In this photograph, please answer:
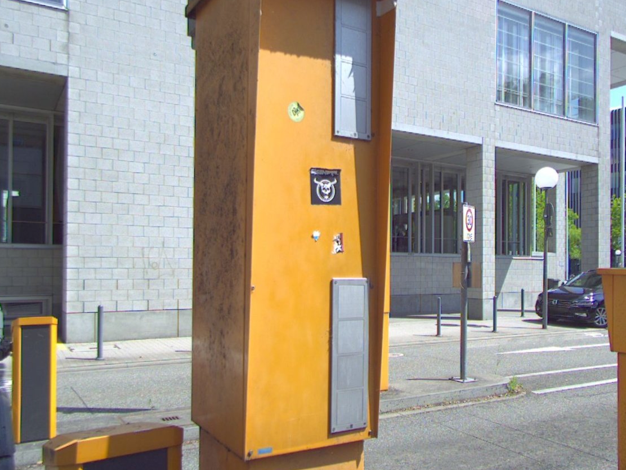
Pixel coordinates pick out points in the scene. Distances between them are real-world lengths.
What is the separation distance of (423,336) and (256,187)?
10.5m

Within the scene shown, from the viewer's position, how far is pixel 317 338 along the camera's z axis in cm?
1071

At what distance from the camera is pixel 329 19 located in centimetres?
127

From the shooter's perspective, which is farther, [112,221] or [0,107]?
[0,107]

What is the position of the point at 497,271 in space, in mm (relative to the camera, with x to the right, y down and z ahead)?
(6567, 1266, 19741)

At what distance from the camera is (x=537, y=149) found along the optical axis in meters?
17.2

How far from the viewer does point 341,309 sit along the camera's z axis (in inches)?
240

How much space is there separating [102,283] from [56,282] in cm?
268

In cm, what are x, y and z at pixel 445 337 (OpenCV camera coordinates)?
(272, 204, 1138)

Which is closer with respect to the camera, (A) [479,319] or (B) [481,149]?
(A) [479,319]

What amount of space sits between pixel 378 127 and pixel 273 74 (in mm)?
319

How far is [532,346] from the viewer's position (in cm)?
1005

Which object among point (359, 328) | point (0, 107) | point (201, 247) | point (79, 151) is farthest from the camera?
point (0, 107)

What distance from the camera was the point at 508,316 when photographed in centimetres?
1536

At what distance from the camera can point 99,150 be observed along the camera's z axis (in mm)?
10544

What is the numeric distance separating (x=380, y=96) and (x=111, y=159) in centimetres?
1002

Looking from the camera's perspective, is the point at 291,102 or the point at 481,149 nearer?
the point at 291,102

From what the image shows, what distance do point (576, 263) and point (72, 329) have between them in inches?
628

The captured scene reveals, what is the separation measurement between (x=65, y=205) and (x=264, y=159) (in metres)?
9.80

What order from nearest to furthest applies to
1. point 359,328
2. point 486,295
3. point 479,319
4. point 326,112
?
point 326,112
point 359,328
point 479,319
point 486,295

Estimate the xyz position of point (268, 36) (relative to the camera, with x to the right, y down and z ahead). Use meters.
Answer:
(-0.10, -0.41, 1.20)

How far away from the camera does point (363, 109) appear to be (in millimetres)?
1343

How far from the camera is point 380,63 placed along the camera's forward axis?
1389mm
